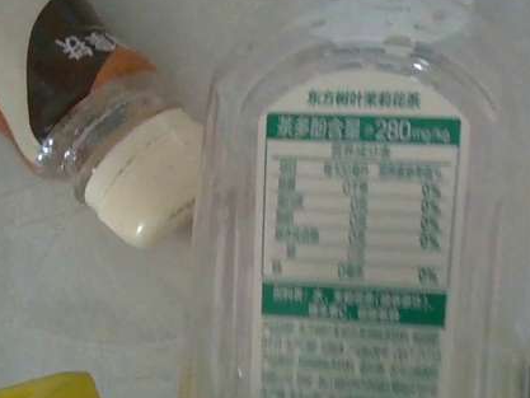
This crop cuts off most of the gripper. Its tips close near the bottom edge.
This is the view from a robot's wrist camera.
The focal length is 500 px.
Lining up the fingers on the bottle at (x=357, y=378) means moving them 0.1 inches right and 0.8 inches up.
